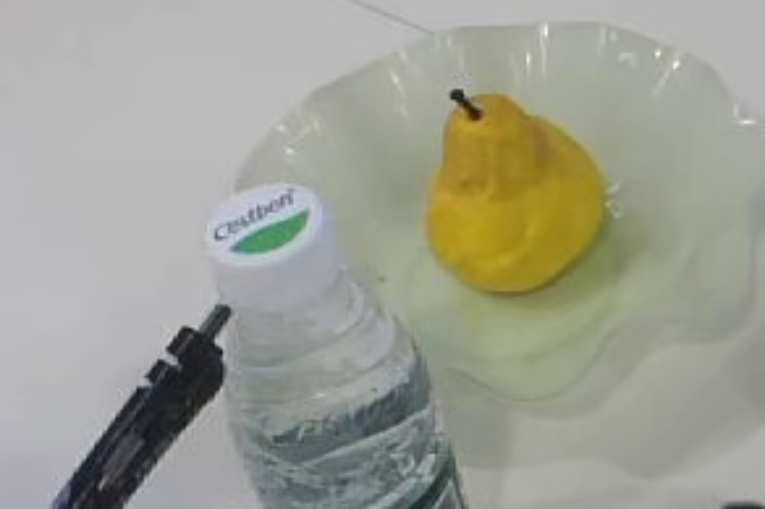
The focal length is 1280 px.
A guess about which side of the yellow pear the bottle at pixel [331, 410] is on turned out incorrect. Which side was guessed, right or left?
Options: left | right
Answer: right
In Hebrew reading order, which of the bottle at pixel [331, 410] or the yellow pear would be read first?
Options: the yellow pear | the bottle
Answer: the yellow pear
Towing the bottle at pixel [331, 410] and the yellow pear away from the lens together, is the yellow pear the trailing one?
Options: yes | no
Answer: no
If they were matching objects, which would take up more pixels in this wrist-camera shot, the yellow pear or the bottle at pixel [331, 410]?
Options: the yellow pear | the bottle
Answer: the bottle
